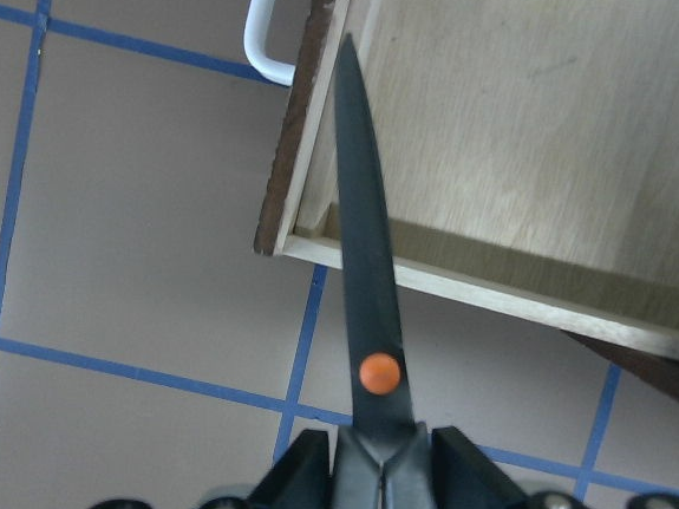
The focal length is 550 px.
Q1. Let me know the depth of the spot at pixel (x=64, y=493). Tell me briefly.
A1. The spot at pixel (x=64, y=493) lies at roughly 436 millimetres from the camera.

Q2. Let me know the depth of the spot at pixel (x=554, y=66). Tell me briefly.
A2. The spot at pixel (x=554, y=66) lies at roughly 280 millimetres from the camera.

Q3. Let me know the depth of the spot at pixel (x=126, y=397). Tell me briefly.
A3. The spot at pixel (x=126, y=397) lies at roughly 427 millimetres from the camera.

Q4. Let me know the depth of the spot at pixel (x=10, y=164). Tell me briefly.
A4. The spot at pixel (x=10, y=164) lies at roughly 408 millimetres from the camera.

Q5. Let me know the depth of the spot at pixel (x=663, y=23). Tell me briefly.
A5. The spot at pixel (x=663, y=23) lies at roughly 273 millimetres from the camera.

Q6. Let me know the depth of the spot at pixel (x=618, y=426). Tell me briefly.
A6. The spot at pixel (x=618, y=426) lies at roughly 427 millimetres from the camera.

